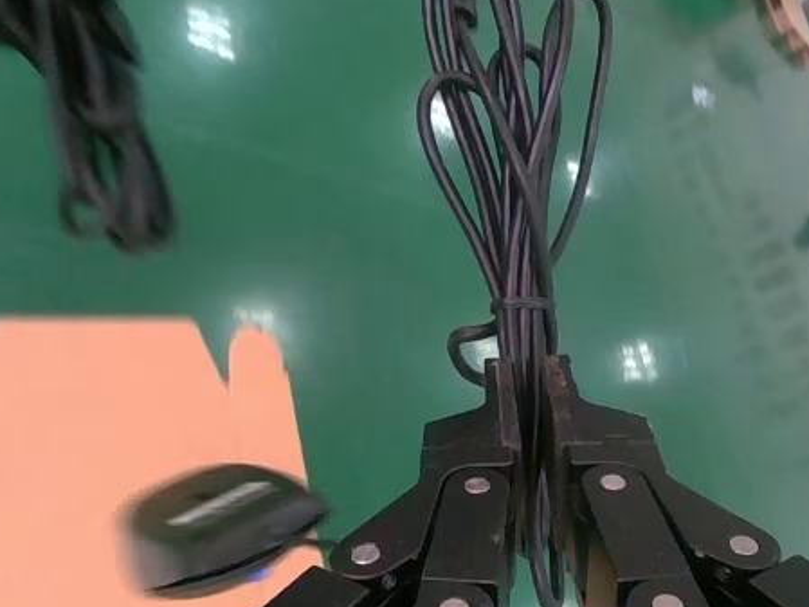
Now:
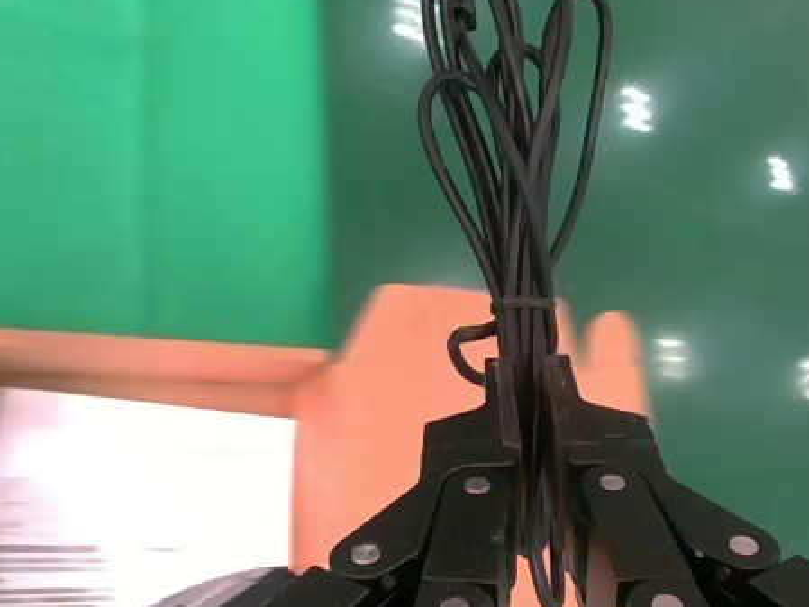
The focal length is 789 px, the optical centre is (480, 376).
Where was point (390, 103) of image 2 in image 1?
[39, 144]
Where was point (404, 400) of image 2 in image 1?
[34, 429]
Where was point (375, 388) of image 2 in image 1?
out of view
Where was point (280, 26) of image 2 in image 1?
out of view
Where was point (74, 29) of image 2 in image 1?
out of view
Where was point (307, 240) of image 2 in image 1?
out of view
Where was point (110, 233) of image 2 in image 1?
out of view
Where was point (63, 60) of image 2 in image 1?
out of view
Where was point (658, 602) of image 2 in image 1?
on the gripper
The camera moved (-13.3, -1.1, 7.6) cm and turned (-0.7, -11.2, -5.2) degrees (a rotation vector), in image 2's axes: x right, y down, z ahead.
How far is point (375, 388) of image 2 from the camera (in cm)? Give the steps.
In image 1: out of view, so can't triangulate
Depth by eye: about 41.9 cm
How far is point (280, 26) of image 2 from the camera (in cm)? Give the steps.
In image 1: out of view, so can't triangulate
Depth by eye: about 52.5 cm
